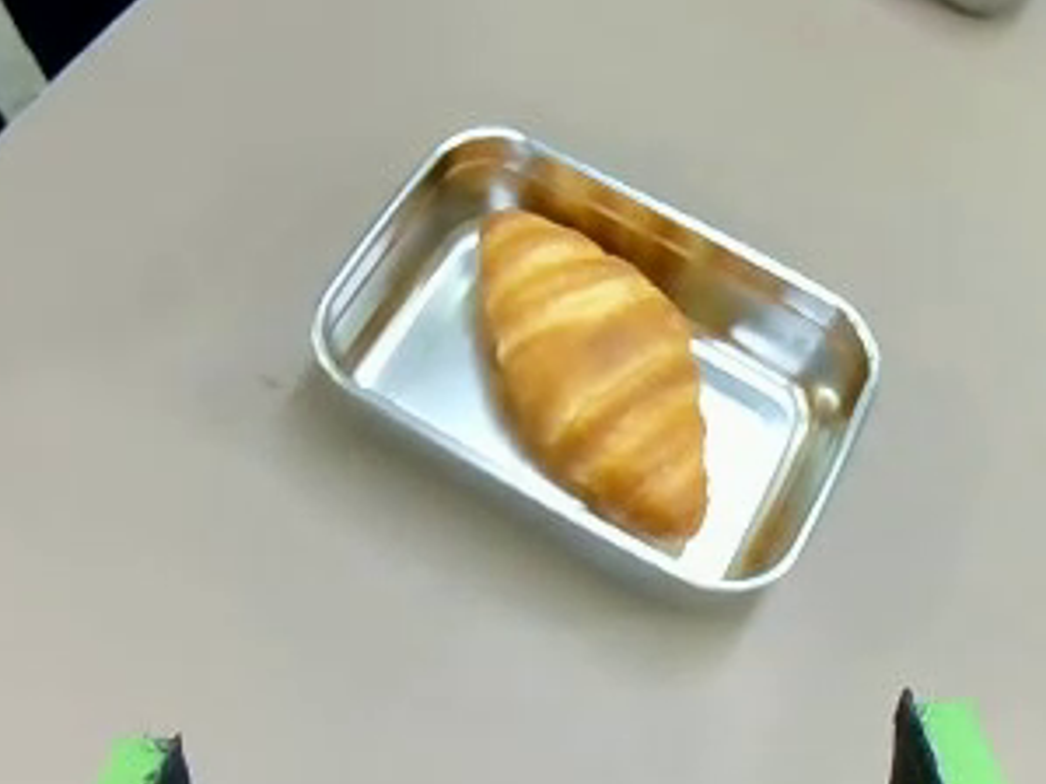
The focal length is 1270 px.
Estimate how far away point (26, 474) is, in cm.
44.9
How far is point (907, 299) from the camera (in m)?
0.53
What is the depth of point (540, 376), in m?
0.45
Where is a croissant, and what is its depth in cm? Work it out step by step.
Location: (599, 379)
Edges: (501, 397), (692, 353)
Size in the image = √((692 − 501)² + (397 − 353)²) = 196 px
Real size ≈ 7.2 cm
Depth = focal length × real size / size in the image = 1270 × 7.2 / 196 = 46.7 cm
